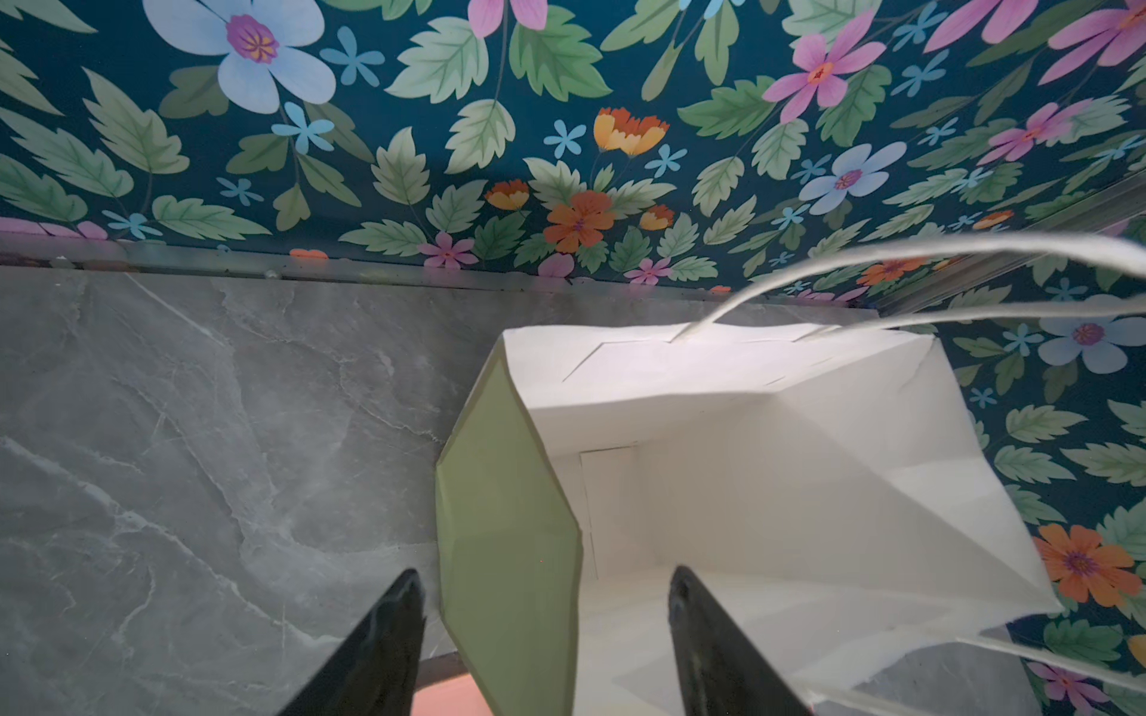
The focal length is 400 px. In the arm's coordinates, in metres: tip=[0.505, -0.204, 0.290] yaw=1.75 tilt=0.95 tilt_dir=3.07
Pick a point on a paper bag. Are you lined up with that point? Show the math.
Paper bag: at (845, 483)
Where the gripper would land if lowered vertically: (435, 576)
Gap right in the image ~ 0.200 m
Gap up in the image ~ 0.043 m
Image right, in the arm's axes = (cos(yaw), sin(yaw)) = (cos(1.75), sin(1.75)) = (-0.178, 0.984)
Image up, in the arm's axes = (-sin(yaw), cos(yaw)) = (-0.984, -0.178)
Move = gap right * image right + gap up * image up = 0.200 * (-0.178, 0.984) + 0.043 * (-0.984, -0.178) = (-0.078, 0.189) m
Target = tip + move = (0.505, -0.204) + (-0.078, 0.189) = (0.427, -0.015) m
Length of the move = sqrt((-0.078)**2 + 0.189**2) = 0.204 m
Lined up (within 0.02 m)? 0.204 >= 0.02, so no
